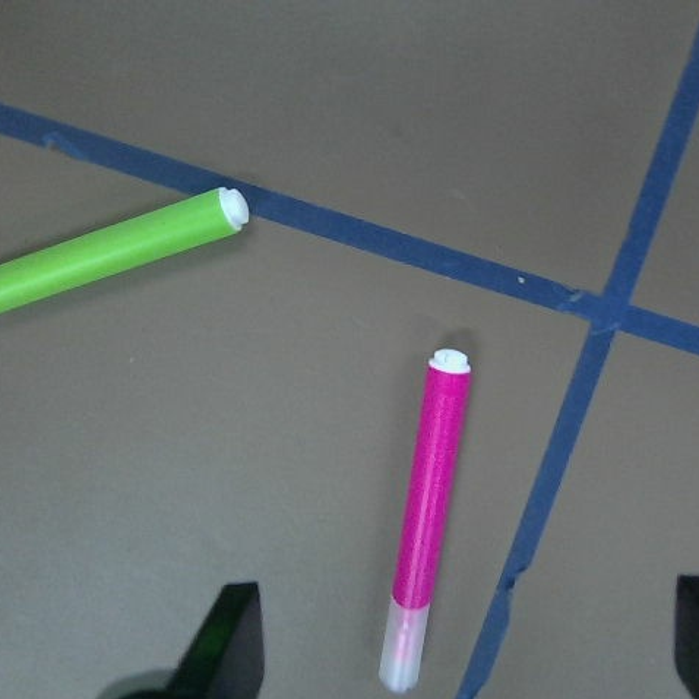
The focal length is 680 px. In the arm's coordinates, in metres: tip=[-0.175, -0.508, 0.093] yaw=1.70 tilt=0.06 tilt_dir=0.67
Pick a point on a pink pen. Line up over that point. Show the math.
Pink pen: pixel (448, 373)
Spot straight below the gripper: (440, 473)
Offset right in the image ≈ 0.003 m
Offset up in the image ≈ 0.037 m
Image right, in the arm's axes = (cos(yaw), sin(yaw)) = (cos(1.70), sin(1.70)) = (-0.129, 0.992)
Image up, in the arm's axes = (-sin(yaw), cos(yaw)) = (-0.992, -0.129)
Move = offset right * image right + offset up * image up = 0.003 * (-0.129, 0.992) + 0.037 * (-0.992, -0.129) = (-0.037, -0.002) m
Goal = tip + move = (-0.175, -0.508) + (-0.037, -0.002) = (-0.212, -0.510) m
Length of the move = sqrt((-0.037)^2 + (-0.002)^2) = 0.037 m
Already lined up (within 0.02 m)? 0.037 >= 0.02, so no
